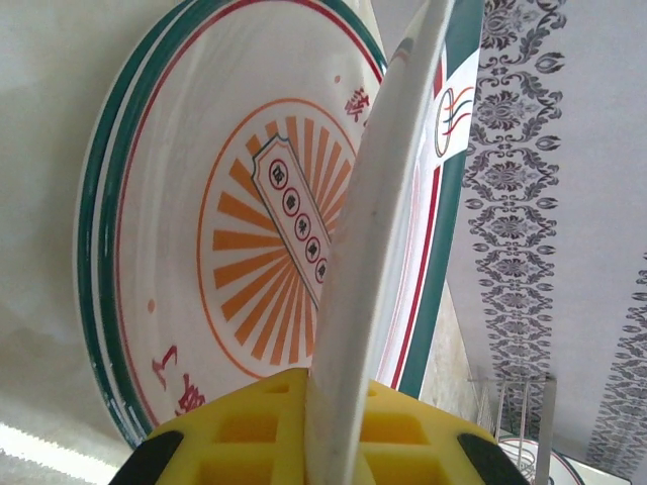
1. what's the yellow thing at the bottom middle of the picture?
the gripper's fingers
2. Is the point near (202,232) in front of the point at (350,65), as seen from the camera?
Yes.
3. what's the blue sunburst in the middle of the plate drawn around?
the sunburst is orange, not blue; it's around a banner
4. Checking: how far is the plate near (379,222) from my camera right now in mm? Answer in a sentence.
I'd estimate 59 mm.
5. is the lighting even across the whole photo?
no, there's a very bright, washed-out streak in the bottom left corner.
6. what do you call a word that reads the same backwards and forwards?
a palindrome
